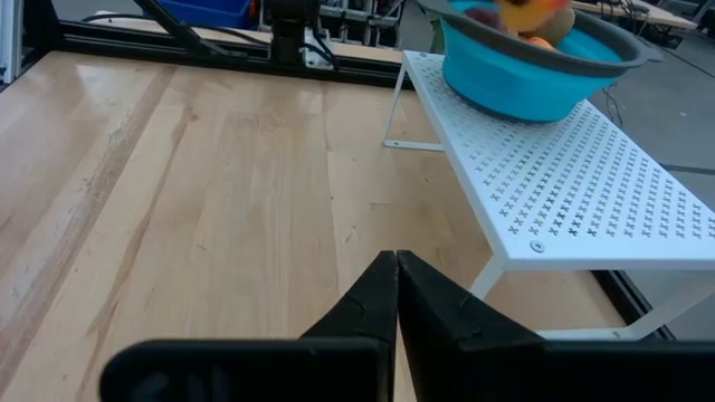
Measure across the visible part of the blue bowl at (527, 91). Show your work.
True size ≈ 15.2 cm
Edge pixels: (442, 68), (618, 74)
Size in pixels = √((618 - 442)² + (74 - 68)²) = 176 px
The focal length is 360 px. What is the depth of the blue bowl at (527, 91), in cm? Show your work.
Distance = focal length × true size / size in pixels = 360 × 15.2 / 176 = 31.1 cm
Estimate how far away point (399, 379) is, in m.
0.295
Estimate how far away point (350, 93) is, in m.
0.632
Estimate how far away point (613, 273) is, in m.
0.405
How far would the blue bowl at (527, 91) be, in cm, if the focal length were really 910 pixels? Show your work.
Distance = focal length × true size / size in pixels = 910 × 15.2 / 176 = 78.6 cm
